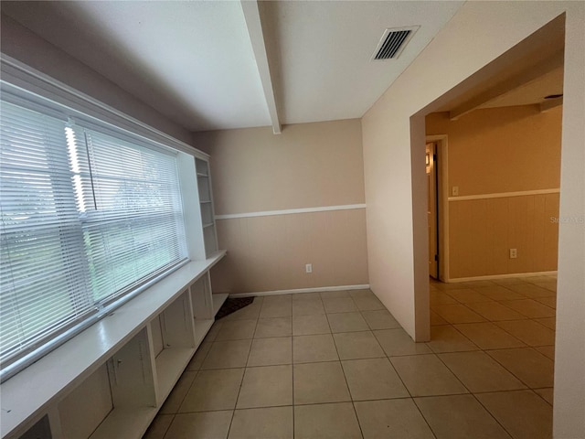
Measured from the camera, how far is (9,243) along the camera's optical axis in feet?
3.27

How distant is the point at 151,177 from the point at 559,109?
204 inches

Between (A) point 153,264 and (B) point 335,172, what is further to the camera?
(B) point 335,172

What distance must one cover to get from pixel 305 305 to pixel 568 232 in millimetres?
2504

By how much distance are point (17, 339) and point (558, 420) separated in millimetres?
2367

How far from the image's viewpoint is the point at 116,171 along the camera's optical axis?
169 centimetres

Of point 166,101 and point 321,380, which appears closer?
point 321,380

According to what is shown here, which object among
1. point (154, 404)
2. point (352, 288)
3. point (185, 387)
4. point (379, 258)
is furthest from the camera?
point (352, 288)

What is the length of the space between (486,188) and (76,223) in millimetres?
4453

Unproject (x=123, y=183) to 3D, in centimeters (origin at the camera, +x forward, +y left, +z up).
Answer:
(176, 135, 29)

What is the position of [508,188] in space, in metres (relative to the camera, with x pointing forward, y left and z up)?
(3.11, -3.04, 0.43)

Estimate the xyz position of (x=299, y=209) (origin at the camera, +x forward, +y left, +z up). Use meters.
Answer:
(3.18, -0.10, 0.14)

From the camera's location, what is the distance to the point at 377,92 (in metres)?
2.27

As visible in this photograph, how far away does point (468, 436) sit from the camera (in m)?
1.24

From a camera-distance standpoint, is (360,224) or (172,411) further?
(360,224)

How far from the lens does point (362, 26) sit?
132 cm

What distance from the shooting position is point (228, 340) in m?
2.27

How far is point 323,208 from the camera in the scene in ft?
10.4

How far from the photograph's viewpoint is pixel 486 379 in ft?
5.25

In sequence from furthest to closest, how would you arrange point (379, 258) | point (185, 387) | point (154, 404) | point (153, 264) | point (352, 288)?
point (352, 288), point (379, 258), point (153, 264), point (185, 387), point (154, 404)

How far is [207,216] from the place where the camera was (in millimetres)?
3104

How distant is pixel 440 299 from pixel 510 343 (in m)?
0.86

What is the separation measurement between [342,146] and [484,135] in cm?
195
